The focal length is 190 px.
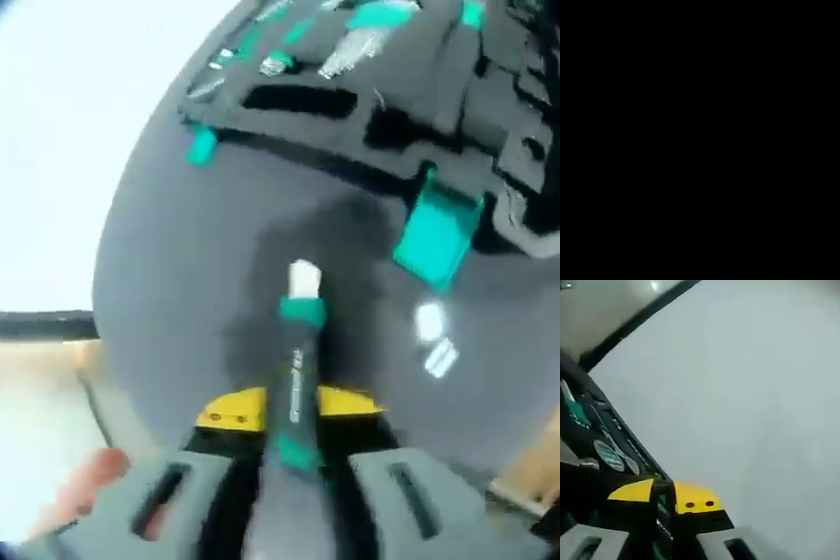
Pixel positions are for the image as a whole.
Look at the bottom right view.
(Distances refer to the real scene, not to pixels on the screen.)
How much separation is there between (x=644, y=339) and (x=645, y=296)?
267mm

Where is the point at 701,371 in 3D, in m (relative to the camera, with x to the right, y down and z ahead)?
(0.006, -0.192, 0.741)

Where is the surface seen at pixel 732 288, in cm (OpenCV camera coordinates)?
(22.9, -75.2, 89.5)

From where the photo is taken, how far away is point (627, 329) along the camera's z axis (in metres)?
0.872

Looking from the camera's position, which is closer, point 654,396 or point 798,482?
point 798,482

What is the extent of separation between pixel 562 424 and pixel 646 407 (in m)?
0.571

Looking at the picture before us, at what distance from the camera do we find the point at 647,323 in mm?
893

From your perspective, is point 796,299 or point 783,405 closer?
point 783,405

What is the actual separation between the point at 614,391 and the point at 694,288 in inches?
31.04

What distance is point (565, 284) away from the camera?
0.195m

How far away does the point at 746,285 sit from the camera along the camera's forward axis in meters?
0.893

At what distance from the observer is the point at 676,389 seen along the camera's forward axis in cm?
73.3

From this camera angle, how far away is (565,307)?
55.3cm

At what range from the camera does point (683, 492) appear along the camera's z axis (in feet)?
0.319

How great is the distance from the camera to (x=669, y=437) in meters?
0.672

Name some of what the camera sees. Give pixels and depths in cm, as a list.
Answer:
- toolbox (561, 441): 14.0 cm
- pale floor (783, 404): 64.5 cm

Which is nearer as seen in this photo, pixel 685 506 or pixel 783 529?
pixel 685 506

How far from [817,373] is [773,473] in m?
0.436
